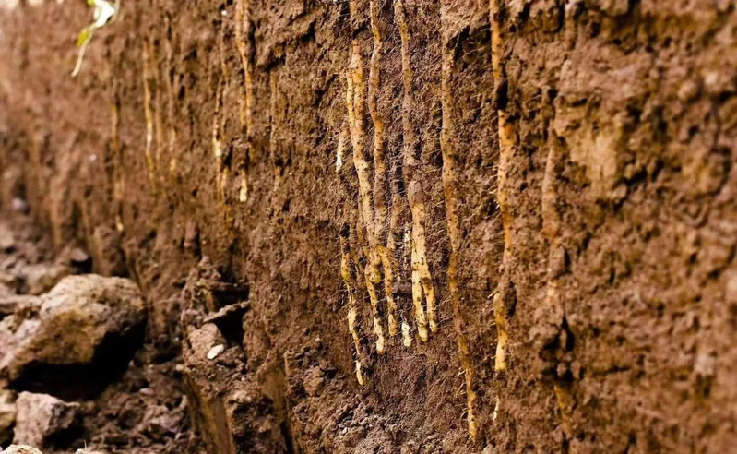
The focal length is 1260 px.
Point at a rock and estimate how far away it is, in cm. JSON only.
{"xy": [42, 418], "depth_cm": 258.5}
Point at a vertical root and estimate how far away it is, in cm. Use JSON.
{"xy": [454, 228], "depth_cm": 194.0}
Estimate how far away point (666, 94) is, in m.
1.583
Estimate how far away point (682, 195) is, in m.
1.579
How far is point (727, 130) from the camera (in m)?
1.526
